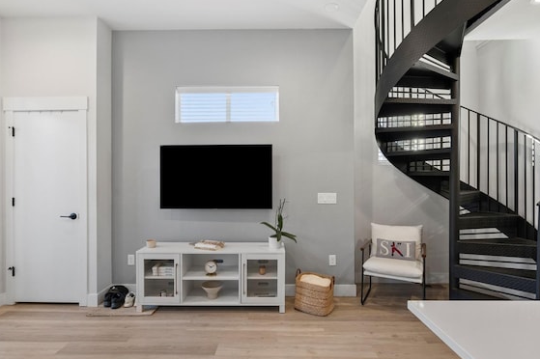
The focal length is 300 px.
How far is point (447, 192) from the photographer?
3.41 meters

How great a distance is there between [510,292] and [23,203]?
5.21 metres

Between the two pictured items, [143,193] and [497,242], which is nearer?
[497,242]

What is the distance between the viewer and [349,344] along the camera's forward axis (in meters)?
2.40

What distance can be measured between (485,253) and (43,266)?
449 cm

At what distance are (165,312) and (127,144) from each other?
1903 millimetres

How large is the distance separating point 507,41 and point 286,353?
419cm

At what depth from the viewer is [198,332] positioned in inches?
103

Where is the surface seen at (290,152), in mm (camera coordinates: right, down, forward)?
(231, -300, 3456)

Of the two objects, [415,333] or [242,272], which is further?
[242,272]

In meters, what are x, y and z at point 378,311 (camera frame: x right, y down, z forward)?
(1.09, 1.33, 3.00)

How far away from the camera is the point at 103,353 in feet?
7.54

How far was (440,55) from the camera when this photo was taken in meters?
2.77

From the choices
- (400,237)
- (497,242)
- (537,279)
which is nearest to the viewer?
(537,279)

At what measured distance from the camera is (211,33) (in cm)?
351

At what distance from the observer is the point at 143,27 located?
3477mm

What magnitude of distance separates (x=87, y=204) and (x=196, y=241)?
121 cm

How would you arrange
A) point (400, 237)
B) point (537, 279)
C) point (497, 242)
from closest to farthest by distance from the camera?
point (537, 279) < point (497, 242) < point (400, 237)

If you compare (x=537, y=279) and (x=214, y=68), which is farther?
(x=214, y=68)

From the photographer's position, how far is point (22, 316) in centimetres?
294

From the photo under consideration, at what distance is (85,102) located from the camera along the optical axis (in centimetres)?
321

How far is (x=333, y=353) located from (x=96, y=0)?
3.86m

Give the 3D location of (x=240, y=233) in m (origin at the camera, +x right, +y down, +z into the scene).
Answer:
(-0.35, 0.62, 3.46)
